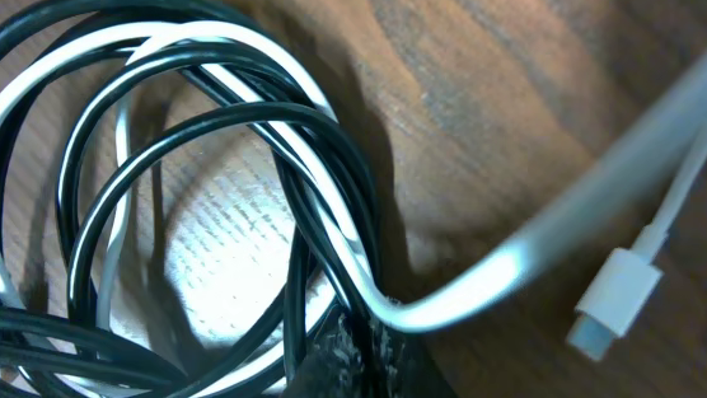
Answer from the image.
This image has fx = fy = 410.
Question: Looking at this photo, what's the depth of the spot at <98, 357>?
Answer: around 99 mm

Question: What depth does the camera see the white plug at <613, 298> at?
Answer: around 84 mm

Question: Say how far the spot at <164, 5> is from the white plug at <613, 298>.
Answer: around 119 mm

